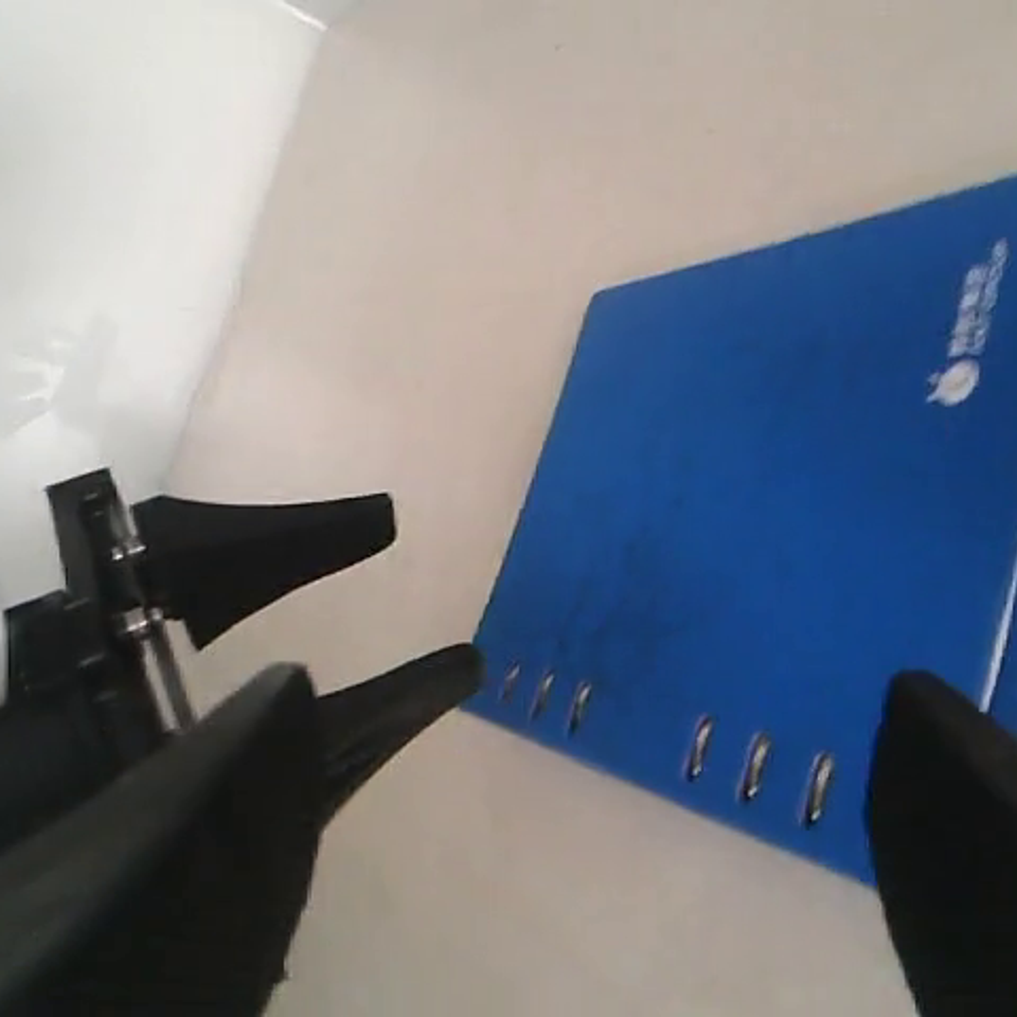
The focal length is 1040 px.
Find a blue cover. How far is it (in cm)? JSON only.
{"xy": [801, 488], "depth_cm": 26.1}
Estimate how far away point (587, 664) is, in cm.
31.1
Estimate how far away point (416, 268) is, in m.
0.577
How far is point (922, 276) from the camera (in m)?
0.252
